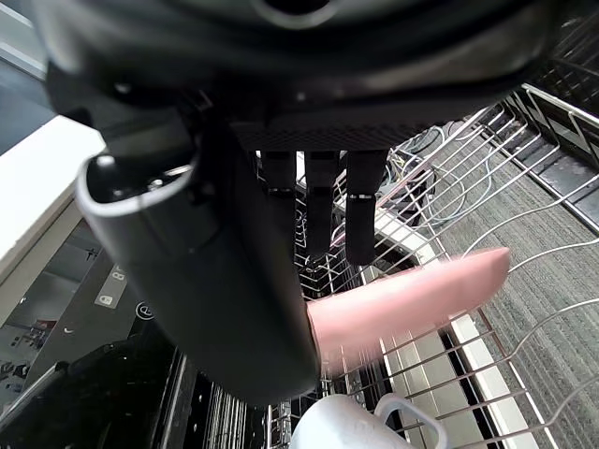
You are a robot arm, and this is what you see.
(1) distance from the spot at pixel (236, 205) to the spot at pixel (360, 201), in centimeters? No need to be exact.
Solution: ~10 cm
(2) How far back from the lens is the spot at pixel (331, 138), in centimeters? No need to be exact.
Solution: ~7 cm
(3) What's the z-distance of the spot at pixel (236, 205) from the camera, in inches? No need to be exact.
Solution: ~2 in
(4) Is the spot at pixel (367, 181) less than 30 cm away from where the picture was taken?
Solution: yes
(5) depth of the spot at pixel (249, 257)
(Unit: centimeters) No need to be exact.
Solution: ~6 cm
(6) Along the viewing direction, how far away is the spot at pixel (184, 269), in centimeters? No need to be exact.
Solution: ~5 cm
